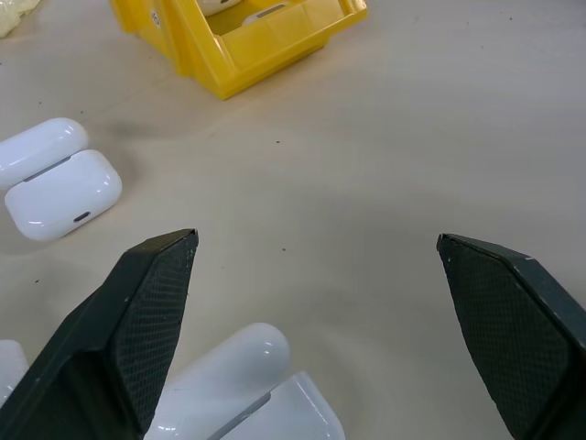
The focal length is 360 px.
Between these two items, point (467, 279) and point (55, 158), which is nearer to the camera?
point (467, 279)

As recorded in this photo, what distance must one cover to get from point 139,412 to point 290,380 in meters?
0.074

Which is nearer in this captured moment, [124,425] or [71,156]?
[124,425]

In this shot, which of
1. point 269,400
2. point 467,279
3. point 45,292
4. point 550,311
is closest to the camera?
point 550,311

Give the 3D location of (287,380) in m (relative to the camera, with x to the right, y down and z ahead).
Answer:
(-0.001, 0.059, 0.129)

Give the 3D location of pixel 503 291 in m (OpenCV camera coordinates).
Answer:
(0.044, 0.015, 0.072)

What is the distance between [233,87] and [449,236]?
169mm

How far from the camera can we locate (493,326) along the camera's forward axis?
0.075 meters

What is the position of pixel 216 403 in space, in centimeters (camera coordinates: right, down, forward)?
(-2.5, 6.3, 12.0)

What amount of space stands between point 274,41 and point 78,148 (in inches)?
5.20

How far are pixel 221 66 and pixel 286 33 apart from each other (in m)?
0.049

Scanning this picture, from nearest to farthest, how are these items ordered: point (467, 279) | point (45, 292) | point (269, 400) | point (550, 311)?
point (550, 311) < point (467, 279) < point (269, 400) < point (45, 292)

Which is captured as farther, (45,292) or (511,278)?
(45,292)

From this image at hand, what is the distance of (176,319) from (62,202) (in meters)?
0.137

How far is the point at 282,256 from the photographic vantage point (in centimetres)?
16.5

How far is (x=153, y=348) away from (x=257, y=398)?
6.8 centimetres

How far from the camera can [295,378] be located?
130 millimetres

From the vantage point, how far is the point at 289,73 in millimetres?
258

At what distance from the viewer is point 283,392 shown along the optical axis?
126mm

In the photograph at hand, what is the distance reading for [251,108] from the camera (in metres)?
0.240

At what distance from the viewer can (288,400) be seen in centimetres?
12.5

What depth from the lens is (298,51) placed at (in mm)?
232

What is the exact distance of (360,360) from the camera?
0.429 ft
